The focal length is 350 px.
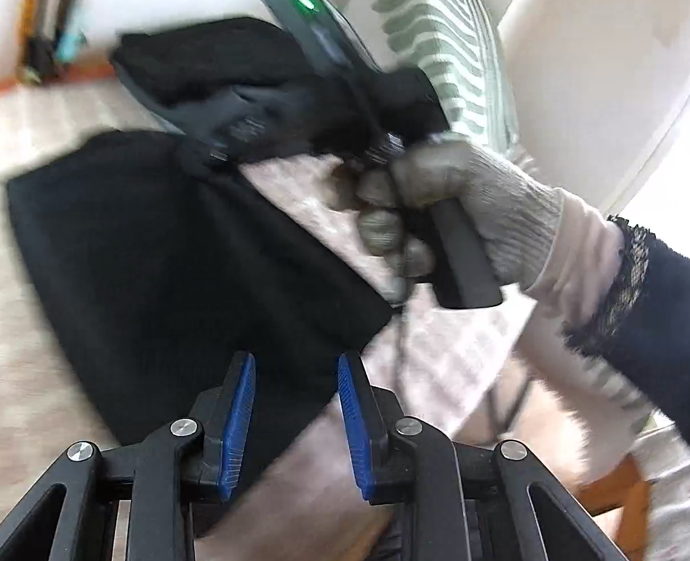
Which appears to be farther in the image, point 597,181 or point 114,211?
point 597,181

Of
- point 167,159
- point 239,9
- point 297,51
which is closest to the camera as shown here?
point 167,159

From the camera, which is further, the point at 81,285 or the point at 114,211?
the point at 114,211

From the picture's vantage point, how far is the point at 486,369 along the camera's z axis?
0.308m

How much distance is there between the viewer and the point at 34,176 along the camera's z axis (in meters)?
0.189

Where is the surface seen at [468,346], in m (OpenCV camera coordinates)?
(0.117, 0.062, 0.316)

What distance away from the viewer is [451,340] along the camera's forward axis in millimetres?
309

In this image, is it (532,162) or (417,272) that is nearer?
(417,272)

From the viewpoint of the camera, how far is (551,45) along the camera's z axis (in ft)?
2.712

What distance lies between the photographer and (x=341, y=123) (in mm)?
145

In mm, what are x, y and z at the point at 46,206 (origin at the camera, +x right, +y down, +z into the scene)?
(-210, -52, 182)

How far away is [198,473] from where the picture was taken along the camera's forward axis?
0.204 ft

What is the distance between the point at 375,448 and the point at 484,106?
0.849m

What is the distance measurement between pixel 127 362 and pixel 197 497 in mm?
137

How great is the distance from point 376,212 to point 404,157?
0.037 metres

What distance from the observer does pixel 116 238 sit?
0.655 ft

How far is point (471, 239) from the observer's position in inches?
7.10

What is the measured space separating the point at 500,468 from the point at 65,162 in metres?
0.327

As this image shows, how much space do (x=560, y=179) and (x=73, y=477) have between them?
1243 millimetres

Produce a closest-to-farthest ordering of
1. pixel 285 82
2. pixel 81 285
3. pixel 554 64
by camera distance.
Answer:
pixel 81 285, pixel 285 82, pixel 554 64

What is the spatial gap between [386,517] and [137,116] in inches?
16.79

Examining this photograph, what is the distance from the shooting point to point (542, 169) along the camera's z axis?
3.246ft

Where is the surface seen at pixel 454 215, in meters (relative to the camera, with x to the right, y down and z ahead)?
(0.058, -0.033, 0.177)
